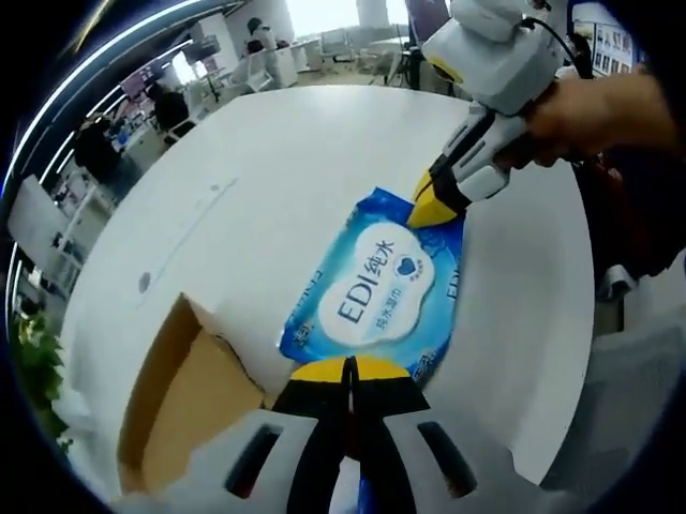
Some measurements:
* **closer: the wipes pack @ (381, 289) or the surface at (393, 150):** the wipes pack @ (381, 289)
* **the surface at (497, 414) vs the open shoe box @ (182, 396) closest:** the surface at (497, 414)
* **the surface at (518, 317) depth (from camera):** 16.8 centimeters
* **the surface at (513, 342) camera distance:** 15.8 centimeters
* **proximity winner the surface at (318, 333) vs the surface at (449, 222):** the surface at (318, 333)
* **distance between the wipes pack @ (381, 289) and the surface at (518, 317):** 14.2 centimeters
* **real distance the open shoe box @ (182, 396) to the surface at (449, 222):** 31.8 centimeters
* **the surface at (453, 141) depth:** 15.7 centimeters
